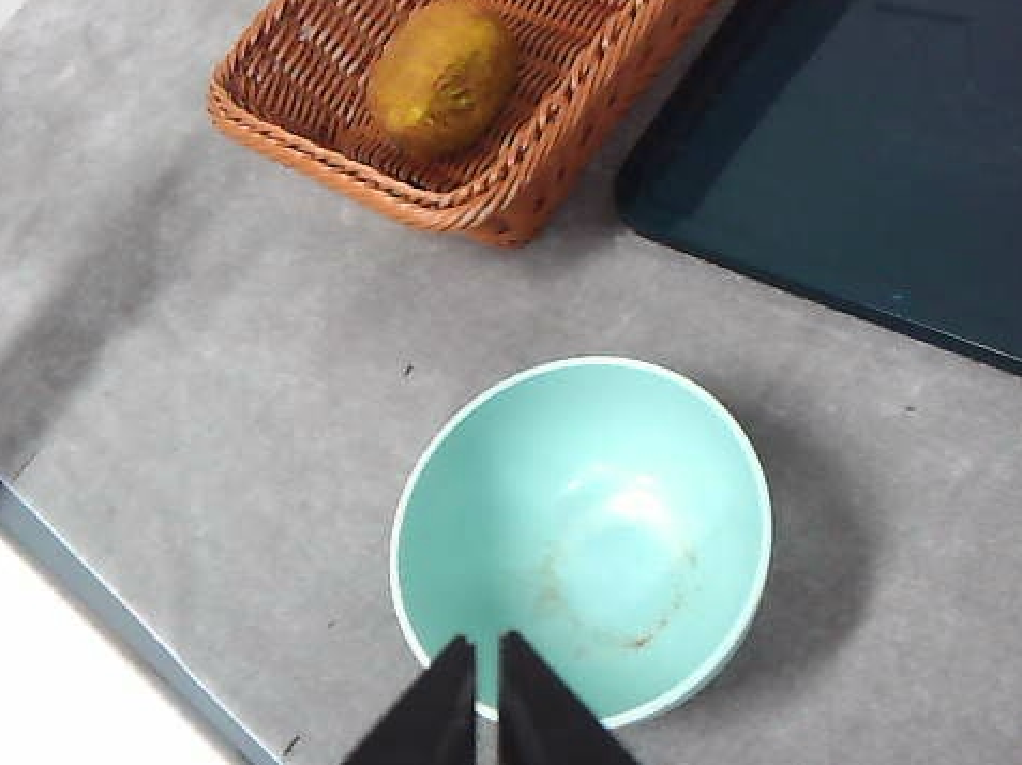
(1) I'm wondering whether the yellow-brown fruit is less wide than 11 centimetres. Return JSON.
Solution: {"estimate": true}
